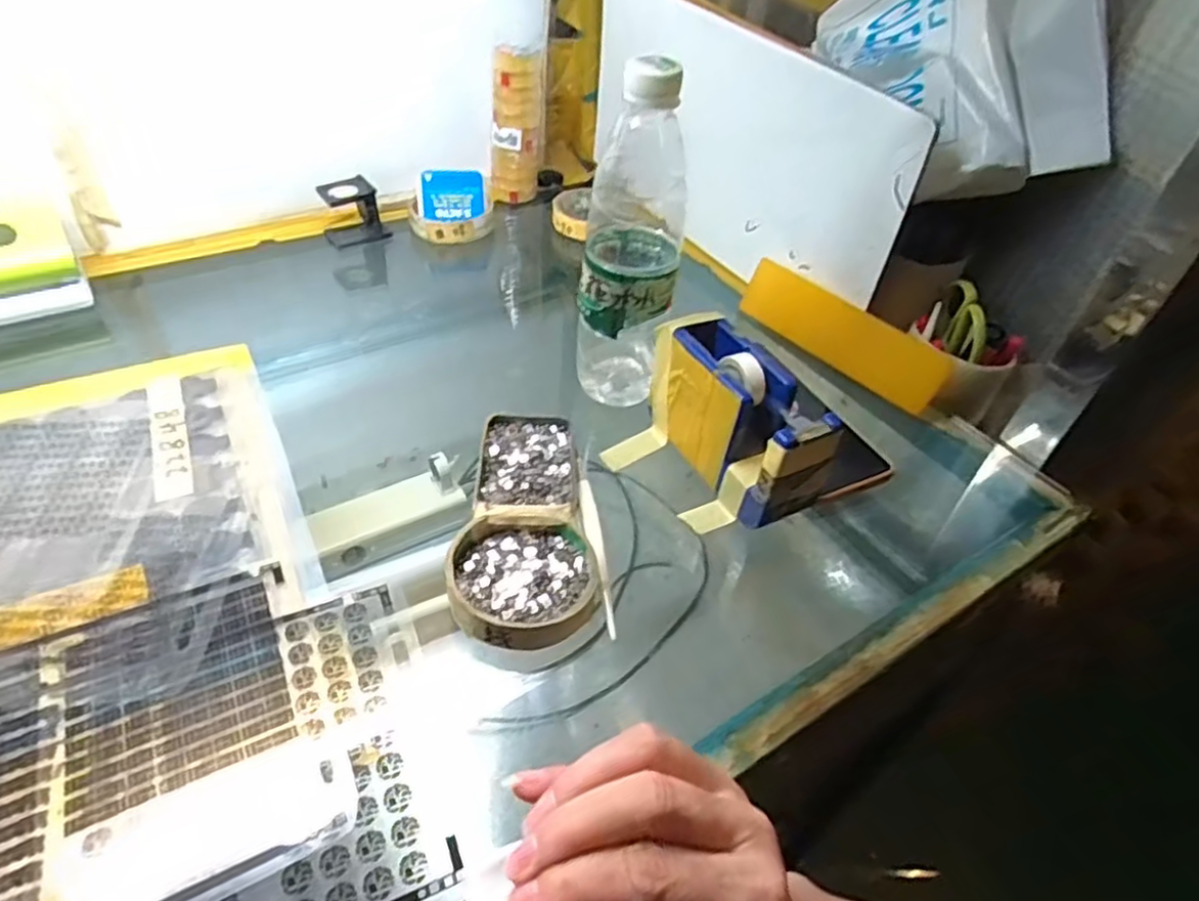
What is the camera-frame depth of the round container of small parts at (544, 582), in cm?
38.7
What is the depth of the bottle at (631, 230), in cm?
46.3
